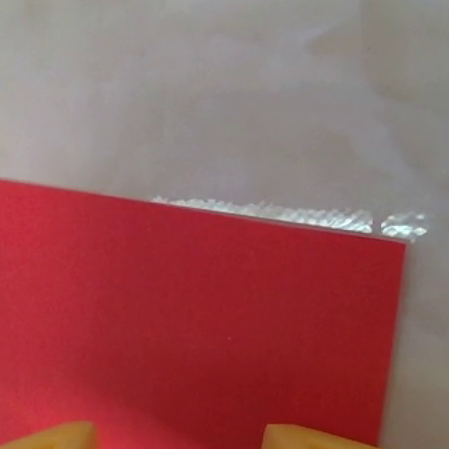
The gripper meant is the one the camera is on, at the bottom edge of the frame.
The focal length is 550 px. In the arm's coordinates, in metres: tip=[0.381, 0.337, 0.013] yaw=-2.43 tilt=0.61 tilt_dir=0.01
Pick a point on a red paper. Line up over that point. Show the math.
Red paper: pixel (183, 329)
Spot straight below the gripper: (200, 435)
Error right in the image ≈ -0.002 m
Error up in the image ≈ 0.019 m
Image right, in the arm's axes = (cos(yaw), sin(yaw)) = (cos(-2.43), sin(-2.43)) = (-0.757, -0.653)
Image up, in the arm's axes = (-sin(yaw), cos(yaw)) = (0.653, -0.757)
Move = error right × image right + error up × image up = -0.002 × (-0.757, -0.653) + 0.019 × (0.653, -0.757) = (0.014, -0.013) m
Goal = tip + move = (0.381, 0.337) + (0.014, -0.013) = (0.395, 0.324) m
Length of the move = √(0.014² + (-0.013)²) = 0.019 m
Already lined up (within 0.02 m)? 0.019 < 0.02, so yes
